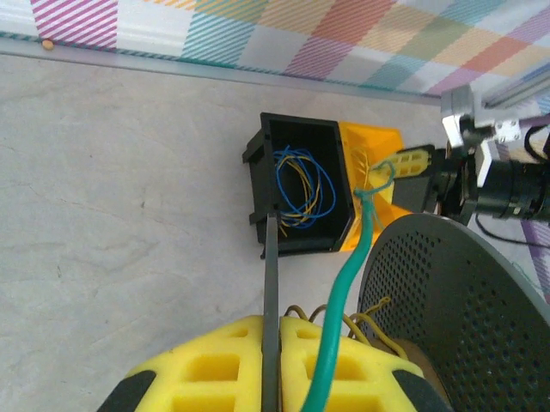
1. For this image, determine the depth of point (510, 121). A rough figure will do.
27 cm
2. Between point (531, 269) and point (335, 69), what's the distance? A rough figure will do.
60 cm
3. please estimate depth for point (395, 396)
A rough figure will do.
5 cm
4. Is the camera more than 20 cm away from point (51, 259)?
yes
